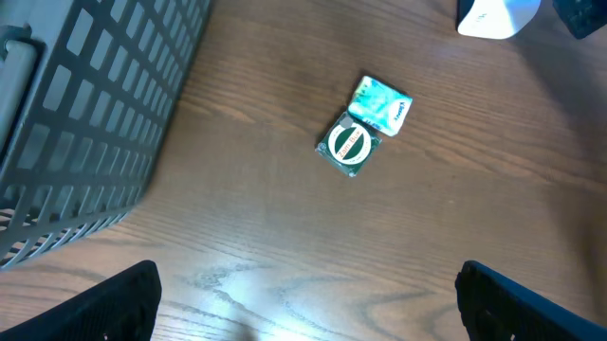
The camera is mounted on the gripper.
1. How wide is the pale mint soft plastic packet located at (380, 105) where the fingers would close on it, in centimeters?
It measures about 7.2 centimeters.
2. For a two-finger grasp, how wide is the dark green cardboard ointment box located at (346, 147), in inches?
2.4 inches wide.
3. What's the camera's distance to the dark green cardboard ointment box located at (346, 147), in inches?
The dark green cardboard ointment box located at (346, 147) sits about 15.7 inches away.
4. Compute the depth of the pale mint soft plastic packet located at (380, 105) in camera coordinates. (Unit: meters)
Approximately 0.401 meters.
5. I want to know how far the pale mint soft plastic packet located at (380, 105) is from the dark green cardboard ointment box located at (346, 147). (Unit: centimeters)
Roughly 7.0 centimeters.
